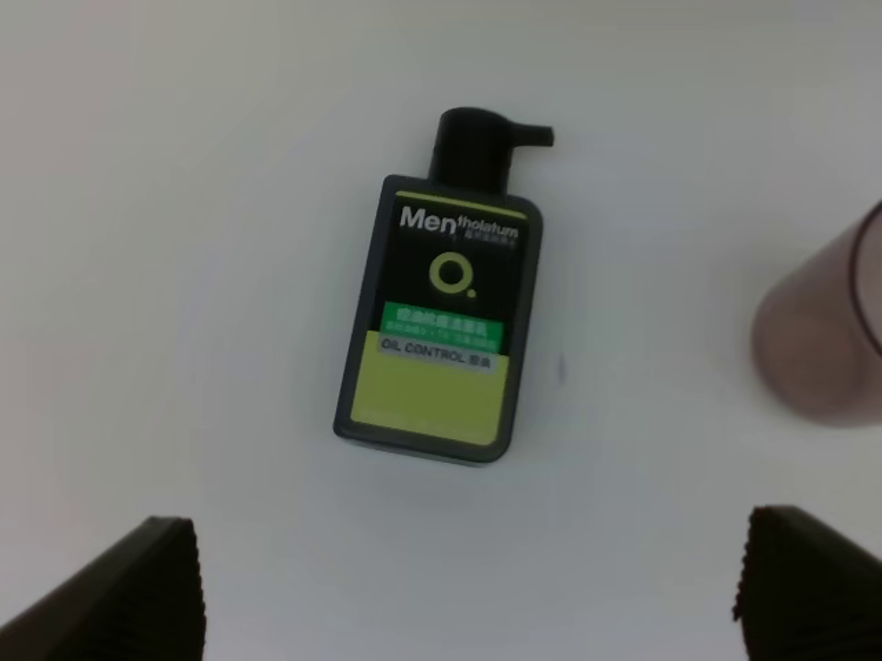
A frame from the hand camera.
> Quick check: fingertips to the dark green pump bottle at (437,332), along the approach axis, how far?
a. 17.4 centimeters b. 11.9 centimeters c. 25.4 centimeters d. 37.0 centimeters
a. 17.4 centimeters
